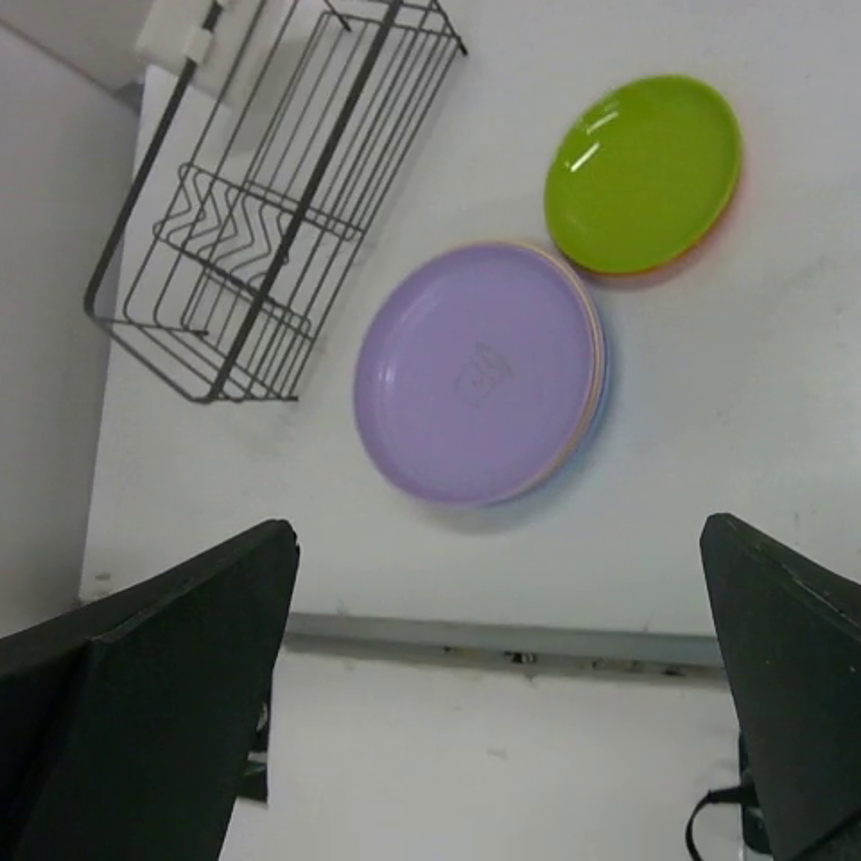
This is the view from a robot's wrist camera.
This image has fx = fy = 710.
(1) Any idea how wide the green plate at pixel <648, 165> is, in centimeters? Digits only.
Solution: 15.0
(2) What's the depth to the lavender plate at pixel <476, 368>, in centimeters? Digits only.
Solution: 55.1
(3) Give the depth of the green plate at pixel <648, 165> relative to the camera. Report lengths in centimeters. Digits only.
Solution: 51.6
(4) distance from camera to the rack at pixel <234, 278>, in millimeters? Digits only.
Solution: 728
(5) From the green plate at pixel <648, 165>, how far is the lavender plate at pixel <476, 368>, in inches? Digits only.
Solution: 7.7
